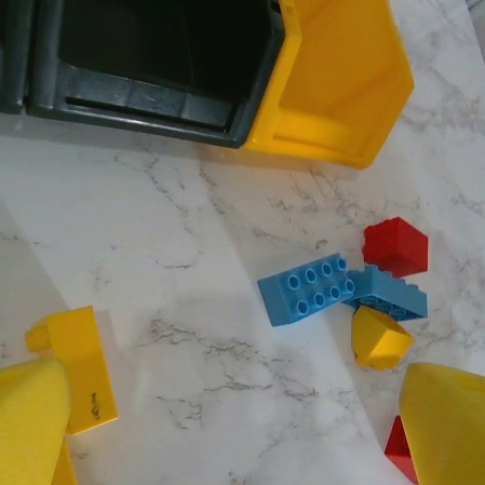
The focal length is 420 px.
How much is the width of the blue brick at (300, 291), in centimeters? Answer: 3.1 centimeters.
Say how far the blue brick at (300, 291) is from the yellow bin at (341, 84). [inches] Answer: 6.9 inches.
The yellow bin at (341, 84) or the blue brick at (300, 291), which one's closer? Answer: The blue brick.
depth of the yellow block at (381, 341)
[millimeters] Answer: 287 millimeters.
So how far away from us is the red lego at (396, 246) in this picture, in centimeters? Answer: 31.4 centimeters.
